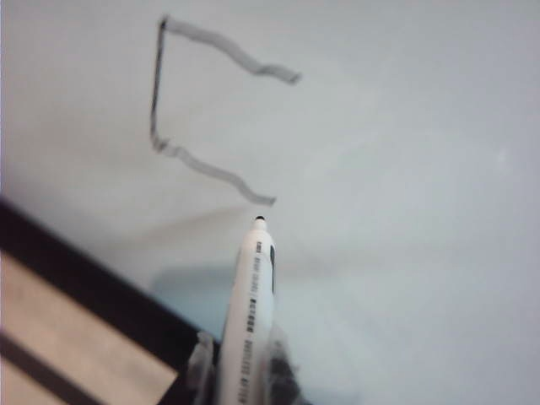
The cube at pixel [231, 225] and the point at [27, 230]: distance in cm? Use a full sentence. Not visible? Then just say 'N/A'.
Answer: N/A
How far does the camera sit from the point at [364, 51] in cm? Use a full sentence.
Answer: Measured from the camera, the point at [364, 51] is 14.5 cm away.
For the slim white plastic marker pen at pixel [251, 321] and the point at [343, 199], whose distance to the camera is larger? Use a full sentence. Not visible? Then just say 'N/A'.
Answer: Of the slim white plastic marker pen at pixel [251, 321] and the point at [343, 199], the more distant from the viewpoint is the point at [343, 199].
